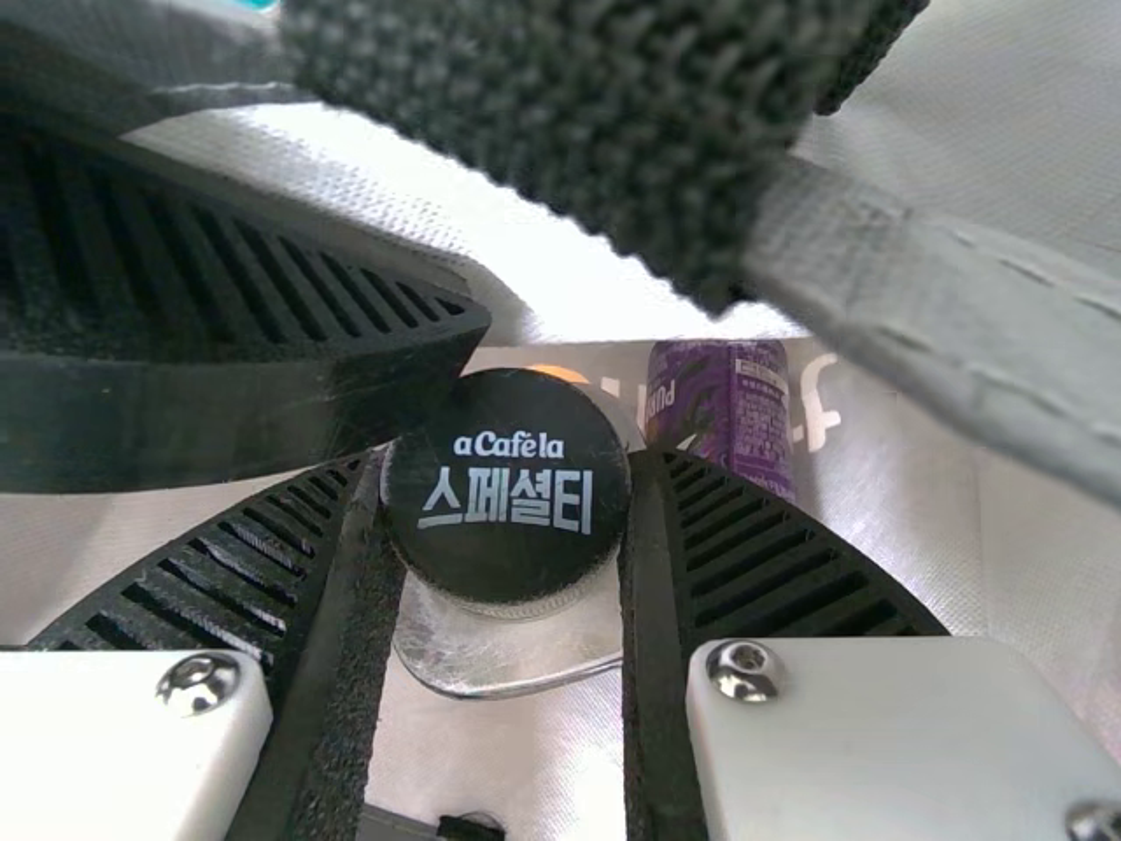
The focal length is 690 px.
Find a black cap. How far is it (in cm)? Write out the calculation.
Position in the image: (508, 491)
Edge pixels: (420, 577), (598, 409)
Apparent span = sqrt((598 - 420)^2 + (577 - 409)^2) = 245 px
Actual span ≈ 3.7 cm
Distance = focal length * actual span / apparent span = 690 * 3.7 / 245 = 10.4 cm
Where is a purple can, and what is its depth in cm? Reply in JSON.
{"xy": [719, 395], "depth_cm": 24.2}
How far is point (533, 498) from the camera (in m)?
0.103
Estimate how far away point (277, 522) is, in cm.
9.6
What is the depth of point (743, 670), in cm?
6.3
